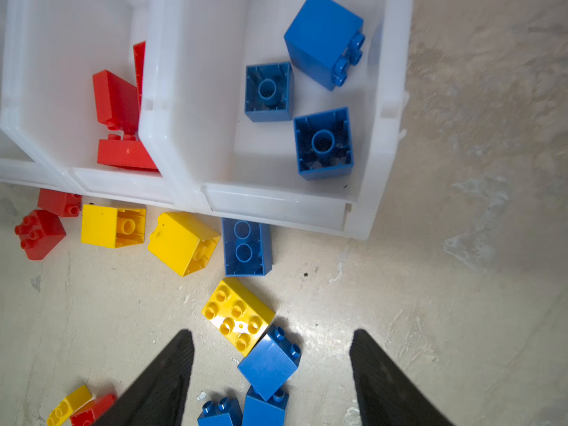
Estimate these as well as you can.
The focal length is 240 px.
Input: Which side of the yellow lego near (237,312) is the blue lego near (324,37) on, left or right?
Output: right
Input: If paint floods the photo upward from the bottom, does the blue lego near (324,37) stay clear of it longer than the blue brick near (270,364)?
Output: yes
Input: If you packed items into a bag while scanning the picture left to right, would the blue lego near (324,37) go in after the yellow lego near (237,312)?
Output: yes
